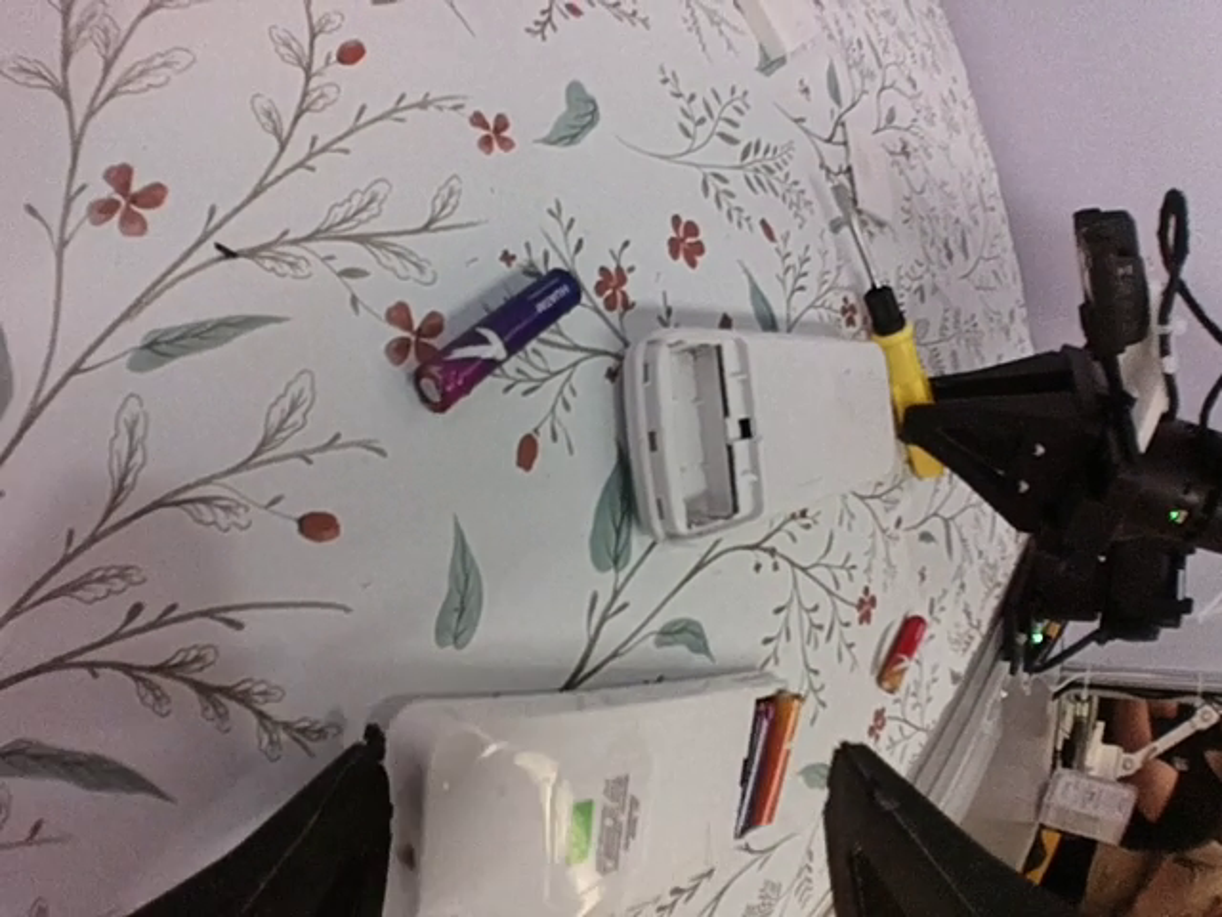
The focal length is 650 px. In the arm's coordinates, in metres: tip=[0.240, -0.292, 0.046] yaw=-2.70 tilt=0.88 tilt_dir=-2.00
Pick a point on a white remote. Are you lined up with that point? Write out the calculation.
White remote: pixel (556, 805)
Spot straight below the gripper: (516, 738)
Gap right in the image ≈ 0.009 m
Gap up in the image ≈ -0.018 m
Image right, in the arm's axes = (cos(yaw), sin(yaw)) = (cos(-2.70), sin(-2.70)) = (-0.904, -0.427)
Image up, in the arm's axes = (-sin(yaw), cos(yaw)) = (0.427, -0.904)
Move = gap right × image right + gap up × image up = 0.009 × (-0.904, -0.427) + (-0.018) × (0.427, -0.904) = (-0.016, 0.012) m
Goal = tip + move = (0.240, -0.292) + (-0.016, 0.012) = (0.224, -0.280) m
Length of the move = √((-0.016)² + 0.012²) = 0.02000 m
Lined up (within 0.02 m)? 0.02000 ≥ 0.02, so no
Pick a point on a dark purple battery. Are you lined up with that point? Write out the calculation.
Dark purple battery: pixel (499, 342)
Spot straight below the gripper: (516, 738)
Gap right in the image ≈ 0.002 m
Gap up in the image ≈ 0.075 m
Image right, in the arm's axes = (cos(yaw), sin(yaw)) = (cos(-2.70), sin(-2.70)) = (-0.904, -0.427)
Image up, in the arm's axes = (-sin(yaw), cos(yaw)) = (0.427, -0.904)
Move = gap right × image right + gap up × image up = 0.002 × (-0.904, -0.427) + 0.075 × (0.427, -0.904) = (0.030, -0.069) m
Goal = tip + move = (0.240, -0.292) + (0.030, -0.069) = (0.270, -0.361) m
Length of the move = √(0.030² + (-0.069)²) = 0.075 m
Lined up (within 0.02 m)? 0.075 ≥ 0.02, so no
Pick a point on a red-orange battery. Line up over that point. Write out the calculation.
Red-orange battery: pixel (902, 652)
Spot straight below the gripper: (516, 738)
Gap right in the image ≈ 0.222 m
Gap up in the image ≈ -0.030 m (measured parallel to the ground, though from here the point appears above the landing spot)
Image right, in the arm's axes = (cos(yaw), sin(yaw)) = (cos(-2.70), sin(-2.70)) = (-0.904, -0.427)
Image up, in the arm's axes = (-sin(yaw), cos(yaw)) = (0.427, -0.904)
Move = gap right × image right + gap up × image up = 0.222 × (-0.904, -0.427) + (-0.030) × (0.427, -0.904) = (-0.213, -0.068) m
Goal = tip + move = (0.240, -0.292) + (-0.213, -0.068) = (0.027, -0.360) m
Length of the move = √((-0.213)² + (-0.068)²) = 0.224 m
Already lined up (within 0.02 m)? 0.224 ≥ 0.02, so no
